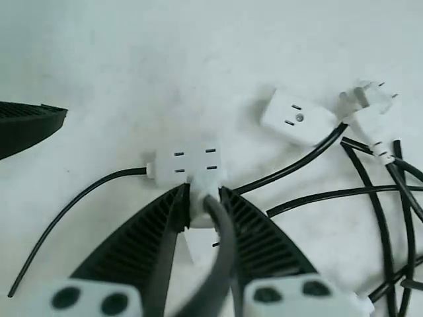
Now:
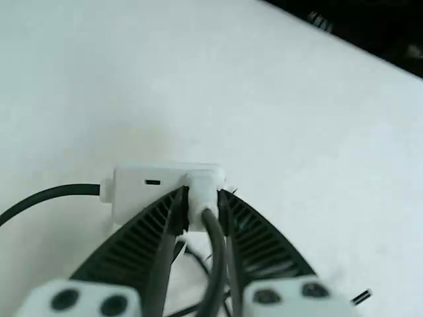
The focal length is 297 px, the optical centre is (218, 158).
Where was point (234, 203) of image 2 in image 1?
on the gripper
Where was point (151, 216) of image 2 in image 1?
on the gripper
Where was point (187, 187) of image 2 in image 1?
moved
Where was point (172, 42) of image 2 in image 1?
out of view
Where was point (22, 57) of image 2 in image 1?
out of view
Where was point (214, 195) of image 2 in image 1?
moved
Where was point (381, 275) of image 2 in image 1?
out of view
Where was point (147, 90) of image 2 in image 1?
out of view
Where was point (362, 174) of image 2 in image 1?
out of view
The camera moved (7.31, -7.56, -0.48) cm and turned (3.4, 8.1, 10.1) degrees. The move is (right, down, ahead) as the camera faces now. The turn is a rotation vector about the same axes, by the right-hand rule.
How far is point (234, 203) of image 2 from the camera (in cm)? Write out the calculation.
Match in image 1: it moves with the camera, so can't triangulate
Depth by eye ≈ 12.4 cm
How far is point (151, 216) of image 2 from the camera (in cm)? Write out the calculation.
Match in image 1: it moves with the camera, so can't triangulate
Depth by eye ≈ 11.1 cm
